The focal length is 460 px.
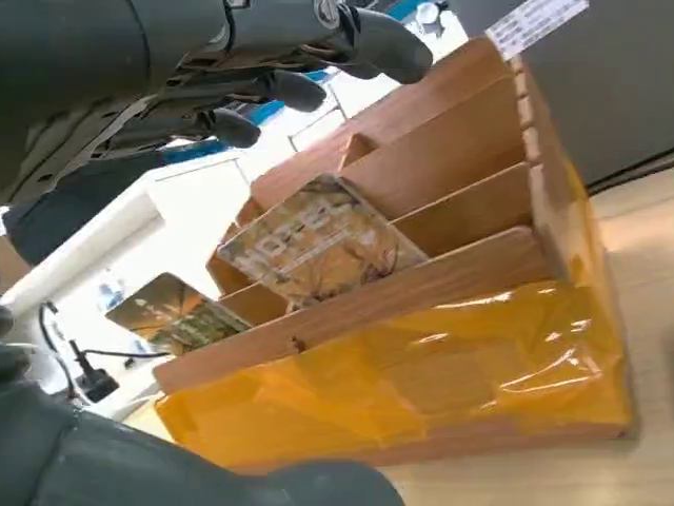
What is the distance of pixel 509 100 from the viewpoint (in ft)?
0.693

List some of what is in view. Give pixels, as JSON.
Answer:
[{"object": "patterned card", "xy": [316, 237]}, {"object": "box", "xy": [495, 316]}]

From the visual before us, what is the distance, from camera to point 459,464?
16.5cm

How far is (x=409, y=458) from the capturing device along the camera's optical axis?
17.3 centimetres

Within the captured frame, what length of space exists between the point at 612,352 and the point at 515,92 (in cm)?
12.8

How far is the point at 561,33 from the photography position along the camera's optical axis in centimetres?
32.8

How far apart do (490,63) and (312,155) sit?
12.0 centimetres

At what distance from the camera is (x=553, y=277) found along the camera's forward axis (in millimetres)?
127

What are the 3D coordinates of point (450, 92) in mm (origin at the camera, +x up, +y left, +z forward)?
(91, -64, 259)

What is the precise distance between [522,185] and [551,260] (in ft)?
0.104

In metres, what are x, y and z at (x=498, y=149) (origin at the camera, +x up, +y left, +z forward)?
(0.049, -0.076, 0.219)

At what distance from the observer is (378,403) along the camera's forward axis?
16.5 cm

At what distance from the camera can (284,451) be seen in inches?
7.75

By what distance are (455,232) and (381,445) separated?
0.278ft

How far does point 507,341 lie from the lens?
0.448 feet
